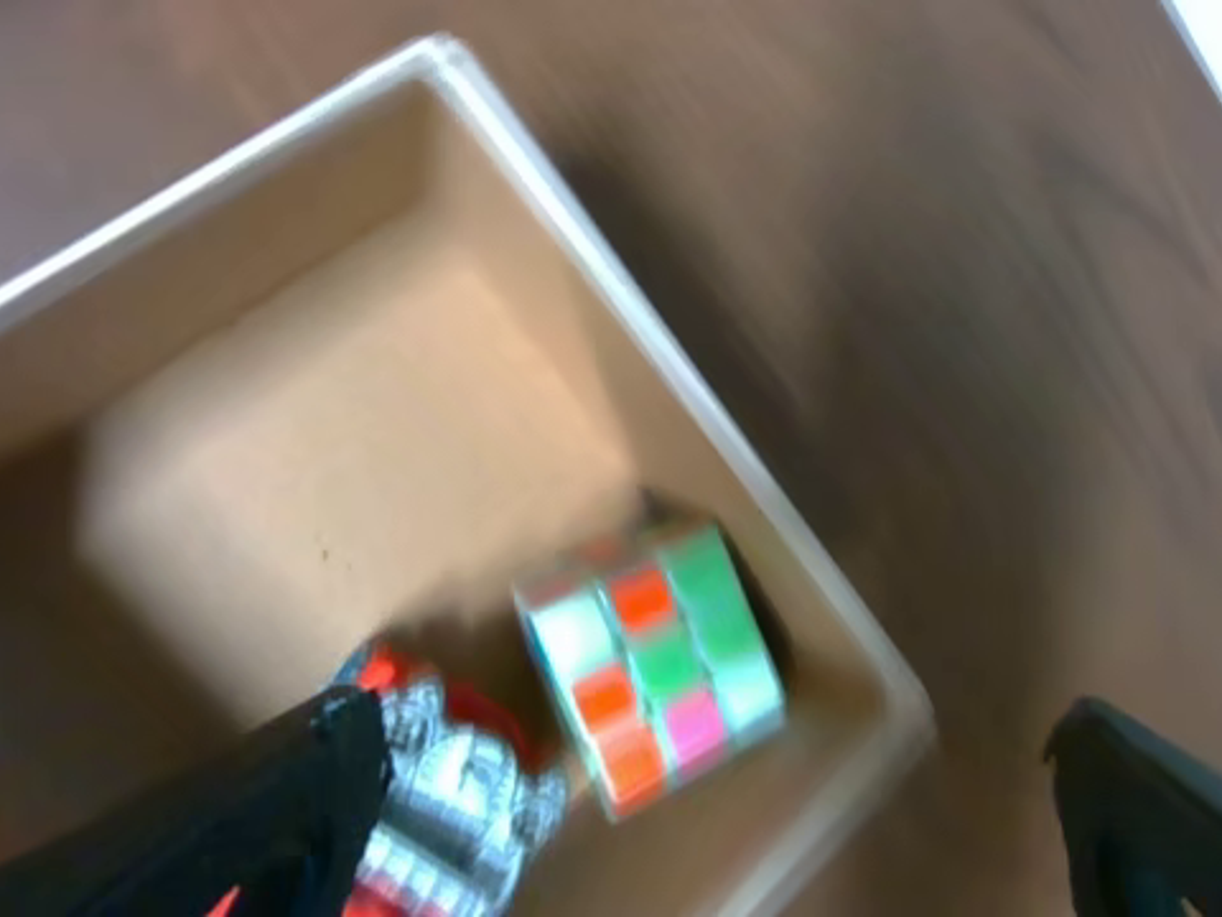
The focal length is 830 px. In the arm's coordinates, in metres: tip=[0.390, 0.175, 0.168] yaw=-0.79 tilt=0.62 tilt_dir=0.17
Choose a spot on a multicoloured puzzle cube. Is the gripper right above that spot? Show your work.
Multicoloured puzzle cube: at (642, 625)
Going straight down, the gripper lands at: (524, 618)
Offset right in the picture ≈ 0.030 m
Offset up in the picture ≈ -0.002 m
Picture right, in the arm's axes = (cos(yaw), sin(yaw)) = (cos(-0.79), sin(-0.79)) = (0.704, -0.710)
Picture up, in the arm's axes = (-sin(yaw), cos(yaw)) = (0.710, 0.704)
Move = offset right × picture right + offset up × picture up = 0.030 × (0.704, -0.710) + (-0.002) × (0.710, 0.704) = (0.020, -0.023) m
New position = tip + move = (0.390, 0.175) + (0.020, -0.023) = (0.410, 0.152) m
Distance to move = √(0.020² + (-0.023)²) = 0.030 m
Lined up (within 0.02 m)? 0.030 ≥ 0.02, so no
